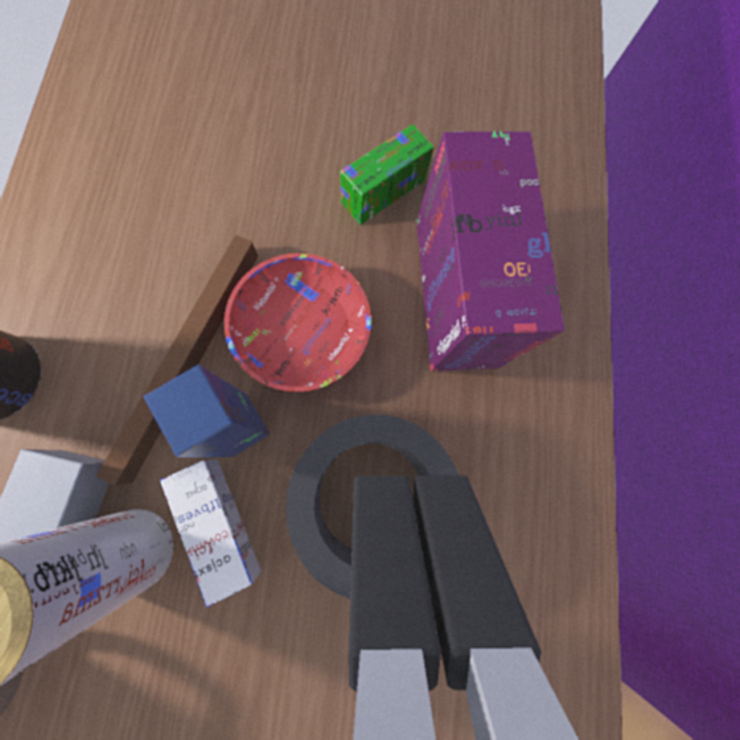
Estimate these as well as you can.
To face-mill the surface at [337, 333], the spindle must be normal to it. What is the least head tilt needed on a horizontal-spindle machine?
Around 90 degrees

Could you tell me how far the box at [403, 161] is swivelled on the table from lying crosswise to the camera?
Around 39 degrees

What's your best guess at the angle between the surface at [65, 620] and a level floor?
Around 90 degrees

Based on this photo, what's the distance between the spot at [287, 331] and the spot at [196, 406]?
Around 4.8 inches

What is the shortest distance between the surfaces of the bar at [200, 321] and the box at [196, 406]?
Around 1.1 inches

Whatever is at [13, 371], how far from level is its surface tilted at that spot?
Around 90 degrees

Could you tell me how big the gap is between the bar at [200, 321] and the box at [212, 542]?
Around 1.1 inches

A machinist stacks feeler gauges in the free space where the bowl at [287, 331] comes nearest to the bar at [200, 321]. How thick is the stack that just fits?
Around 0.3 inches

